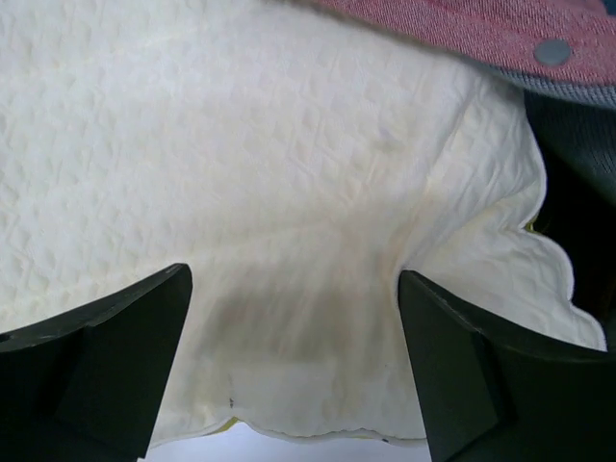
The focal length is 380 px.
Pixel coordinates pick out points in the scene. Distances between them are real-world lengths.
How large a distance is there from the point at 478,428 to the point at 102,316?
0.296ft

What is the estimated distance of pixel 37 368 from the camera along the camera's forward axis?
67 mm

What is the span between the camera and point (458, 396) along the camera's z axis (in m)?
0.090

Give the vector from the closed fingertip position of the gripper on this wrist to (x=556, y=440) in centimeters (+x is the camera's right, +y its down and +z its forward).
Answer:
(4.5, 1.6, -9.0)

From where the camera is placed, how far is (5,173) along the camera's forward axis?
26.0 centimetres

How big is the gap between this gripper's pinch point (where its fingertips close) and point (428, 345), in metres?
0.059

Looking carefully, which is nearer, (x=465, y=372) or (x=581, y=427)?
(x=581, y=427)

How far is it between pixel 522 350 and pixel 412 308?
0.195 ft

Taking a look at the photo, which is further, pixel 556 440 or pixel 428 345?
pixel 428 345

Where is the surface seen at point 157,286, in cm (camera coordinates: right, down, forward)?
(-4.8, 1.6, 12.0)

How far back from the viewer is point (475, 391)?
0.264ft

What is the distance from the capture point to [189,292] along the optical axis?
0.150 metres

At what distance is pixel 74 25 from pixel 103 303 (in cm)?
26.2

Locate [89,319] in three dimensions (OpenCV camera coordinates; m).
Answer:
(-0.053, 0.021, 0.091)

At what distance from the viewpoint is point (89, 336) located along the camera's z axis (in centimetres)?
8.3

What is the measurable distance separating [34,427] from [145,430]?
5.0 centimetres

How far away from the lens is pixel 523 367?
63 millimetres

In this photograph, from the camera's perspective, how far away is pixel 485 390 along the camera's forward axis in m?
0.076

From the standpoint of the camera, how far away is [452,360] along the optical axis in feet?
0.305

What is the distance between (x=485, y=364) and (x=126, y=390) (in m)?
0.089

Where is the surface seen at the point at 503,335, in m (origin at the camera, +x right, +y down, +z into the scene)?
(0.043, 0.022, 0.082)
